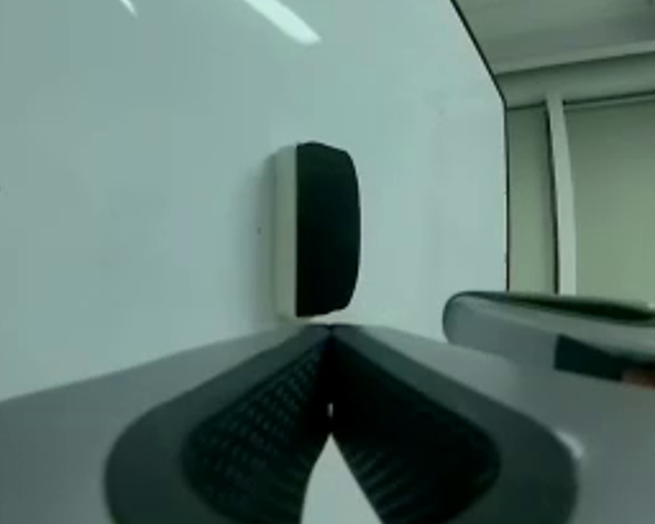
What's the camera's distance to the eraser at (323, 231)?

10.2 inches

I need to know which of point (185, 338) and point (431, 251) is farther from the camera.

point (431, 251)

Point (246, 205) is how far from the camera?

9.1 inches

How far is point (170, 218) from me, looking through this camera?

7.5 inches

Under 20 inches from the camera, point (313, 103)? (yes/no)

yes

